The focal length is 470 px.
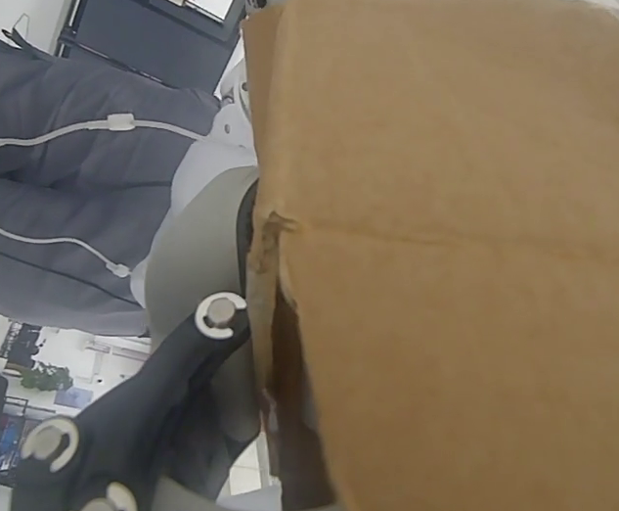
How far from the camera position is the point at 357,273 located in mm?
71

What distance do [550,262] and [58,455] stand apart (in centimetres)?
8.1

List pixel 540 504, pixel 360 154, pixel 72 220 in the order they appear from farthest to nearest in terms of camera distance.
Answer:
pixel 72 220 → pixel 360 154 → pixel 540 504

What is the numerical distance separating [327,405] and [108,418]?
36mm

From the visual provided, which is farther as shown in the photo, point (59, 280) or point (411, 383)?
point (59, 280)

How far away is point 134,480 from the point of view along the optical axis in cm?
6.6

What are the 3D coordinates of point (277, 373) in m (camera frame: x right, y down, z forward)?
(-0.006, 0.021, 0.086)

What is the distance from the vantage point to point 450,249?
0.076m

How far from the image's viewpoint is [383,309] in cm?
6.9

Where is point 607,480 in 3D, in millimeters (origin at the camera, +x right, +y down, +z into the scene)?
(37, 28, 61)

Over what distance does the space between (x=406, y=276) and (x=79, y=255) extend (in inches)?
29.37

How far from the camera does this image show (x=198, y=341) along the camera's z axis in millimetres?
84

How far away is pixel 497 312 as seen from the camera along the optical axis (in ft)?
0.234

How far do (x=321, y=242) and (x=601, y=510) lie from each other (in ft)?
0.162

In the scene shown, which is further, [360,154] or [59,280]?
[59,280]

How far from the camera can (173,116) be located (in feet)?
2.514

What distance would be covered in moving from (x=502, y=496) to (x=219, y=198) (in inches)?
3.51

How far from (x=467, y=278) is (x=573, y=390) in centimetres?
2.0

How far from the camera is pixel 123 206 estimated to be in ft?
2.409

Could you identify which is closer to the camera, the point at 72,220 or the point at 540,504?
the point at 540,504

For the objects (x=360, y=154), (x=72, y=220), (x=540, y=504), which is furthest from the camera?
(x=72, y=220)

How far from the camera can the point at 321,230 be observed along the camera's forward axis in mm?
74

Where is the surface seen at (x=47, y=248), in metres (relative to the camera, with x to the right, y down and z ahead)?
(-0.403, -0.010, 0.696)
